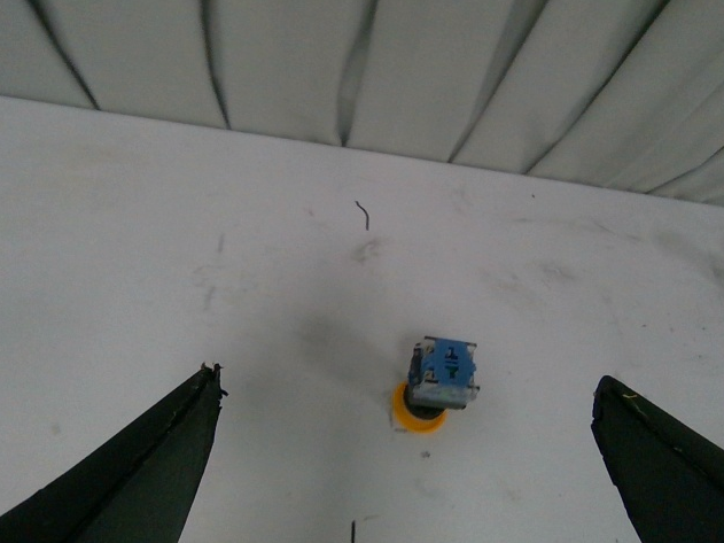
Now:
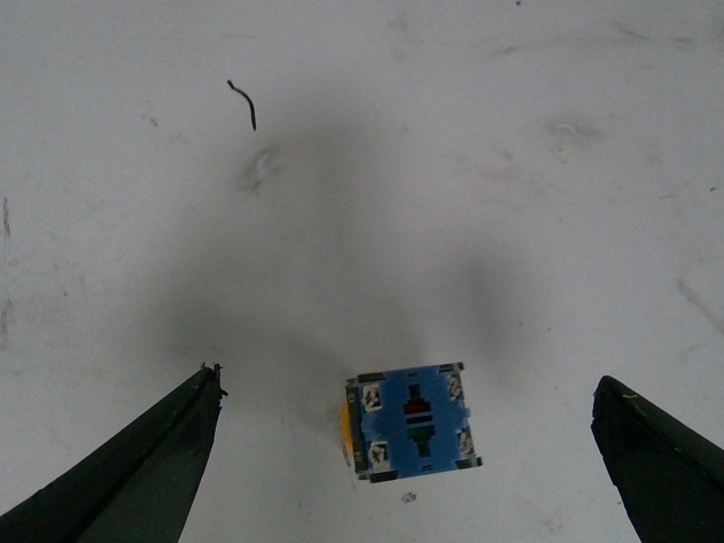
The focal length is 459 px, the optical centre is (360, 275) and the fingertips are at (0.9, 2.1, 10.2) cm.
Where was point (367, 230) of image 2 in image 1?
[424, 297]
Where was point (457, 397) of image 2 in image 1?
[471, 358]
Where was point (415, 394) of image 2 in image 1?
[451, 351]
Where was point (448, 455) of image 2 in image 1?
[463, 381]
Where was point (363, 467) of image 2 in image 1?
[418, 382]
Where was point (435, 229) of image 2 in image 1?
[465, 306]
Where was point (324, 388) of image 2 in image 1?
[383, 378]
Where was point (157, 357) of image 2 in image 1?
[290, 337]
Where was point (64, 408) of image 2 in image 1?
[232, 350]
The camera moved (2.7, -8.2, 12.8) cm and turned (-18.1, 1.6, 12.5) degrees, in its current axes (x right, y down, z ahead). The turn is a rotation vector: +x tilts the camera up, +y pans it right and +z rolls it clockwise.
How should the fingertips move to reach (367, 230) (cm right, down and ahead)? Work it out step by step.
Same point in image 1: (424, 297)
Lens distortion: small
Corrected for the turn = (424, 297) rotated by (18.1, -1.6, -12.5) degrees = (400, 136)
Shift in y = 136 − 230 = -94 px
Pixels from centre = 136 − 275 = -139 px
Depth = (focal length × move down − pixels from centre × move ahead) / shift = (459 × (-8.2) − (-139) × 12.8) / (-94) = (-3763.8 − (-1779.2)) / (-94) = -1984.6 / (-94) = 21.1 cm
Right of the camera = (x − centre x) × depth / focal length = (367 − 360) × 21.1 / 459 = 0.3 cm
Down from the camera = (y − centre y) × depth / focal length = (230 − 275) × 21.1 / 459 = -2.1 cm
From the fingertips = (right, down, depth) − fingertips = (0.3, -2.1, 21.1) − (0.9, 2.1, 10.2) = (-0.6, -4.2, 10.9) cm
Between the fingers? no
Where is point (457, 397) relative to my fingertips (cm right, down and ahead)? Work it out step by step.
Same point in image 1: (471, 358)
Lens distortion: small
Corrected for the turn = (471, 358) rotated by (18.1, -1.6, -12.5) degrees = (457, 188)
Shift in y = 188 − 397 = -209 px
Pixels from centre = 188 − 275 = -87 px
Depth = (focal length × move down − pixels from centre × move ahead) / shift = (459 × (-8.2) − (-87) × 12.8) / (-209) = (-3763.8 − (-1113.6)) / (-209) = -2650.2 / (-209) = 12.7 cm
Right of the camera = (x − centre x) × depth / focal length = (457 − 360) × 12.7 / 459 = 2.7 cm
Down from the camera = (y − centre y) × depth / focal length = (397 − 275) × 12.7 / 459 = 3.4 cm
From the fingertips = (right, down, depth) − fingertips = (2.7, 3.4, 12.7) − (0.9, 2.1, 10.2) = (1.8, 1.3, 2.5) cm
Between the fingers? no
